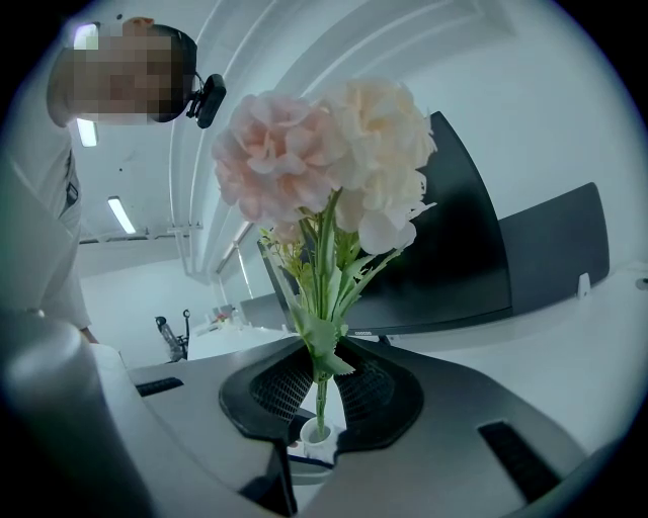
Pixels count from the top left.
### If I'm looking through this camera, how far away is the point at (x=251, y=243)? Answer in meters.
Looks like 1.487m.

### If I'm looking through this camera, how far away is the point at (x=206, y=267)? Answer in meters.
Looks like 2.657m.

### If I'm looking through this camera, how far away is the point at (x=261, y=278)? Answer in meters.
Looks like 1.452m.

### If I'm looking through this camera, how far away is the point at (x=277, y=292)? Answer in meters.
Looks like 0.523m.

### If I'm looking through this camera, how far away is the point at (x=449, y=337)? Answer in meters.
Looks like 0.309m.

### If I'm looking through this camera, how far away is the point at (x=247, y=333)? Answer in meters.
Looks like 1.017m.

